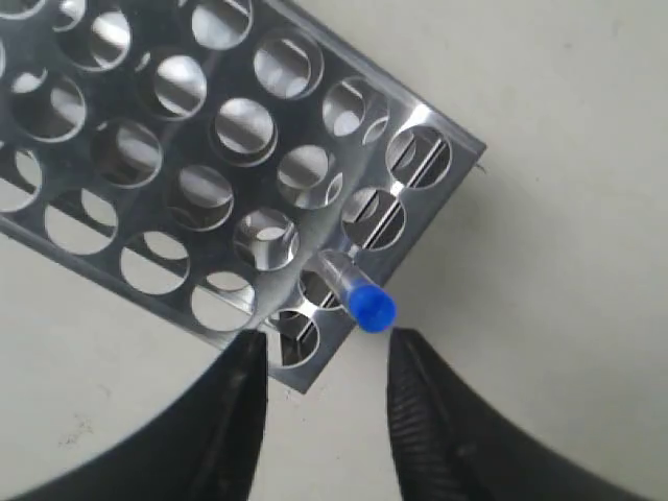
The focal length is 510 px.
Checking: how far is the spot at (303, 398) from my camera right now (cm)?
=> 28.3
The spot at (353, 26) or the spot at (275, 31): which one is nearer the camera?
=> spot at (275, 31)
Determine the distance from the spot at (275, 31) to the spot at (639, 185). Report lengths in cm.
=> 22.5
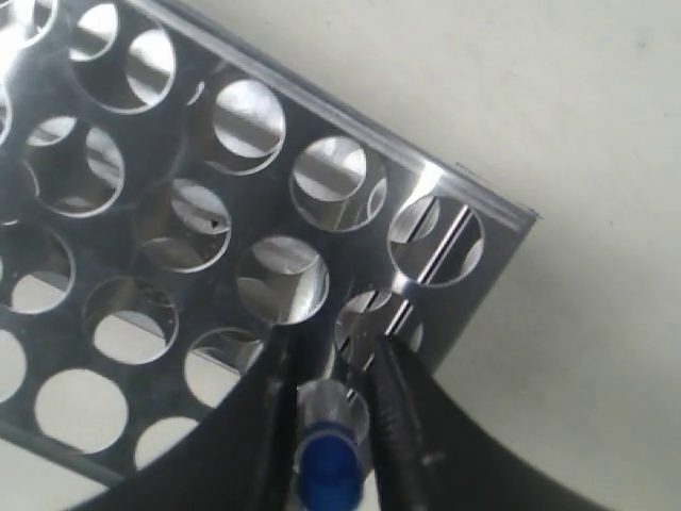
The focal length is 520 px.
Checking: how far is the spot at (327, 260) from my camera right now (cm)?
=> 12.1
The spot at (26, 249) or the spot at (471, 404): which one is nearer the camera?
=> spot at (26, 249)
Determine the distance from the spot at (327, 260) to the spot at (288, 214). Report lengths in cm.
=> 1.4
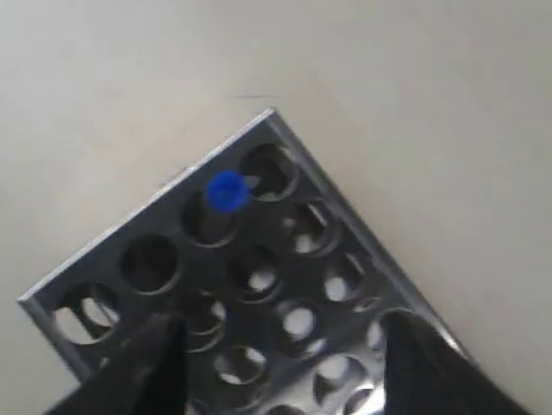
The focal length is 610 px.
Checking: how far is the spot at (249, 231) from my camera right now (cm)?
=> 21.4
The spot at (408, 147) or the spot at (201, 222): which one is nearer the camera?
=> spot at (201, 222)
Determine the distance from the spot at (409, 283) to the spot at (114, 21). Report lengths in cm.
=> 19.4
